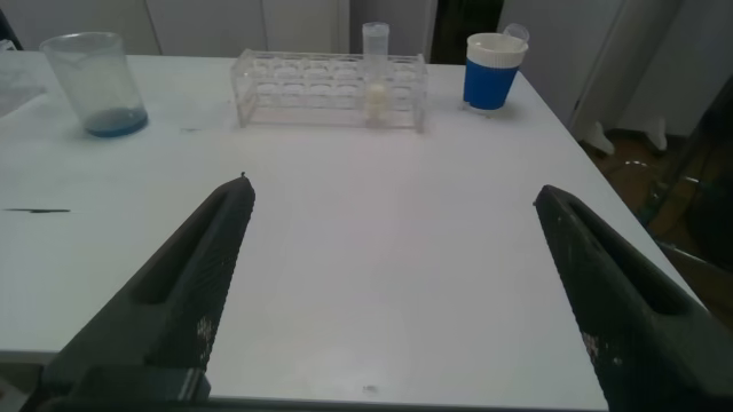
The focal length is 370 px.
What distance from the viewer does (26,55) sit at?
0.65 m

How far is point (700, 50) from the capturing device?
1582 millimetres

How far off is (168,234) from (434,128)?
33.7 centimetres

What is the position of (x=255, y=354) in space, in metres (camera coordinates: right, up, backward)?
(-0.074, -0.099, -0.254)

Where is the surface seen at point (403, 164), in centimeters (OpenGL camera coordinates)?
(4.5, 5.2, -42.6)

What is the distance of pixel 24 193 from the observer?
0.37 metres

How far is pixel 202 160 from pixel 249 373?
0.27 metres

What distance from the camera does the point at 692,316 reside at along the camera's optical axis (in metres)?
0.07

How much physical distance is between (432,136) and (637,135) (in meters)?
1.89

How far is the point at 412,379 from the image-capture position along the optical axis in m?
0.24

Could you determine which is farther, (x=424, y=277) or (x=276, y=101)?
(x=276, y=101)

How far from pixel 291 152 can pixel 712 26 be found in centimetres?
199.0

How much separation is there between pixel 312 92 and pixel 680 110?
6.669ft

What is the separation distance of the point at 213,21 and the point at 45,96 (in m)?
0.92

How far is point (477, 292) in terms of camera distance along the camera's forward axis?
295 mm

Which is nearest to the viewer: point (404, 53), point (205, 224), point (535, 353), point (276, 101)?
point (205, 224)

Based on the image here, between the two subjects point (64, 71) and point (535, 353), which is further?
point (64, 71)

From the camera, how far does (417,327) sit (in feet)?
0.89

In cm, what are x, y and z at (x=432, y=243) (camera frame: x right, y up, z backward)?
(6.1, -3.0, -33.3)

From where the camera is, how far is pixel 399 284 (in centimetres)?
30.0

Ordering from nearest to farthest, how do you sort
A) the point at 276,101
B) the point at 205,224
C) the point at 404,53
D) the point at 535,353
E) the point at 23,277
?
the point at 205,224 < the point at 535,353 < the point at 23,277 < the point at 276,101 < the point at 404,53

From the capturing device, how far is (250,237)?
33.4 cm

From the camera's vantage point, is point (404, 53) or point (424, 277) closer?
point (424, 277)
